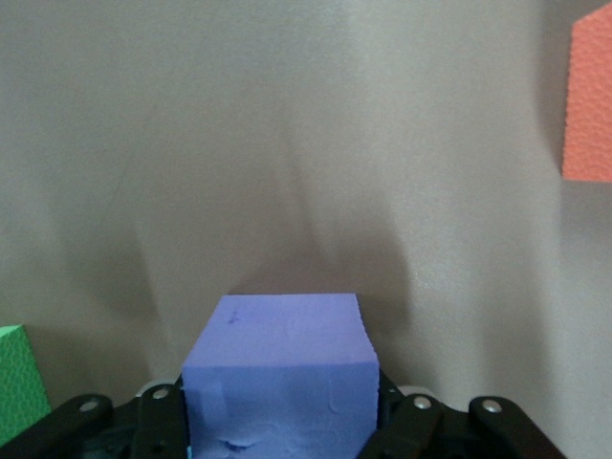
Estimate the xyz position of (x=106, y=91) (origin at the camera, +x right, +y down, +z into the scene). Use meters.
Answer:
(-0.084, -0.059, 0.153)

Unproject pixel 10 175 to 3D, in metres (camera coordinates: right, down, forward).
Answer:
(-0.131, -0.026, 0.162)

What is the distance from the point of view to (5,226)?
16.6 centimetres

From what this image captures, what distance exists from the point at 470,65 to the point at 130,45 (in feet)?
0.450

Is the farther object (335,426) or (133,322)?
(133,322)

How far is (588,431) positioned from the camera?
173 millimetres

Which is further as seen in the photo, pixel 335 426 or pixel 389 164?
pixel 389 164

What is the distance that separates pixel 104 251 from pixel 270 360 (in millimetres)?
102

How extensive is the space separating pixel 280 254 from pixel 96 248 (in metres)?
0.084

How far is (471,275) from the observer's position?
0.532 ft

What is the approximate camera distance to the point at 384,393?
0.121m

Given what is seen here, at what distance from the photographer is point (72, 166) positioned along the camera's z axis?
0.160 metres

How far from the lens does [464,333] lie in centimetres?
16.7

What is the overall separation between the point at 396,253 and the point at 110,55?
0.145 metres

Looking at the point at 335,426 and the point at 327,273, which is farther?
the point at 327,273

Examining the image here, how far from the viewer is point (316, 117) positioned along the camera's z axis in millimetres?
152

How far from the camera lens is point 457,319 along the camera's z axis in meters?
0.166
